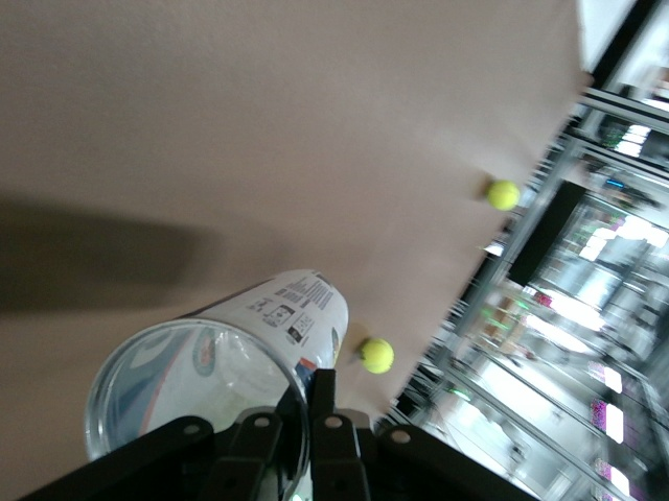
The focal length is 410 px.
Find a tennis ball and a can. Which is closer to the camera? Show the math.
Tennis ball: pixel (377, 355), depth ≈ 80.0 cm
Can: pixel (222, 360), depth ≈ 20.6 cm
Compare the depths: 20.6 < 80.0
Closer to the camera: can
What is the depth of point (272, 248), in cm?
41.9
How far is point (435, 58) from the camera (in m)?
0.465
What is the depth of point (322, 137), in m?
0.386
